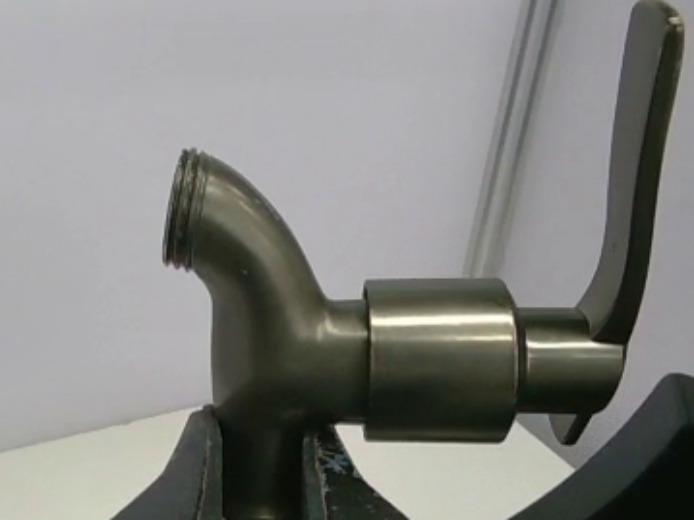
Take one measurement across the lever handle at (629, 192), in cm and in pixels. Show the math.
Real size ~ 5.2 cm
Opposite edges: (603, 341), (664, 2)
Apparent size = sqrt((664 - 603)**2 + (341 - 2)**2) = 344 px
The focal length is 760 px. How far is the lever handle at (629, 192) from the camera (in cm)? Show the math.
Depth = focal length * real size / apparent size = 760 * 5.2 / 344 = 11.5 cm
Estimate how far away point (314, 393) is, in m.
0.124
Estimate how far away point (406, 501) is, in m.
0.726
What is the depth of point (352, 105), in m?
0.730
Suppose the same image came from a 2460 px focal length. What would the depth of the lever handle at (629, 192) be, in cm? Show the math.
Depth = focal length * real size / apparent size = 2460 * 5.2 / 344 = 37.2 cm
